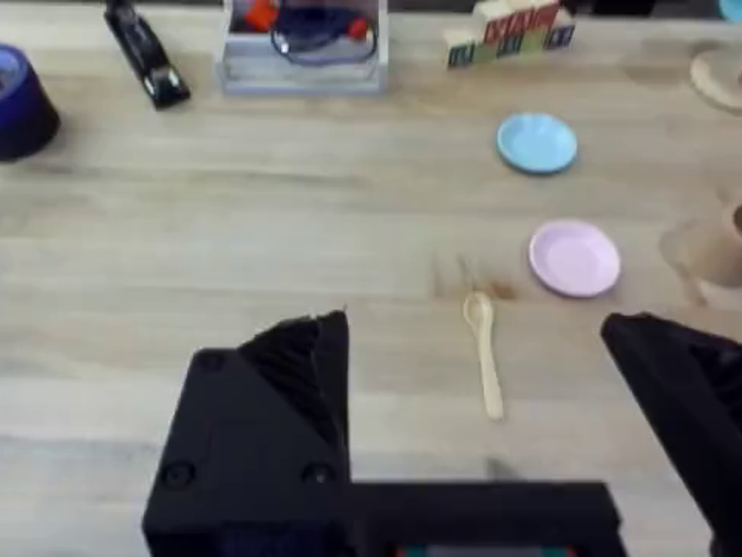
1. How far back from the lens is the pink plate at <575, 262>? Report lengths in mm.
The pink plate at <575, 262> sits about 503 mm away.
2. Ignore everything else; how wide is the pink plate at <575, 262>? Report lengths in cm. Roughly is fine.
About 8 cm across.
